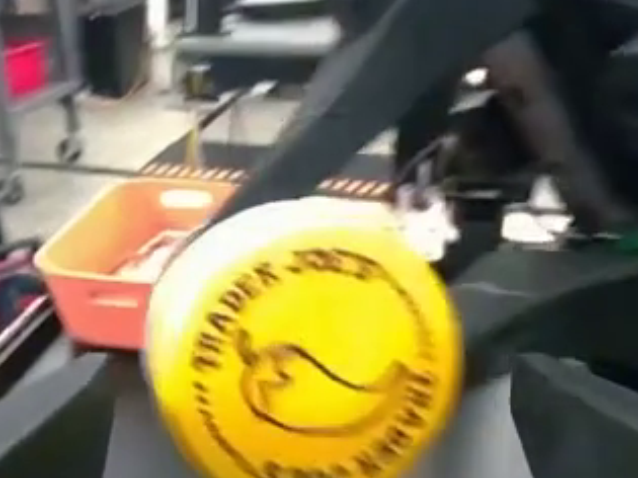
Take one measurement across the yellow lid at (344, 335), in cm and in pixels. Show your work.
Actual size ≈ 4.5 cm
Opposite edges: (167, 425), (442, 287)
Apparent size = √((442 - 167)² + (425 - 287)²) = 308 px
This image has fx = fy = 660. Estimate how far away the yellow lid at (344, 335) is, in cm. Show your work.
Distance = focal length · actual size / apparent size = 660 · 4.5 / 308 = 9.6 cm
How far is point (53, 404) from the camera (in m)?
0.08
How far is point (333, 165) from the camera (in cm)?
12.4
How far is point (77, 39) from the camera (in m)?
3.43
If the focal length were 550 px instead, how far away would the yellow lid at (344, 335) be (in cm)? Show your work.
Distance = focal length · actual size / apparent size = 550 · 4.5 / 308 = 8.0 cm
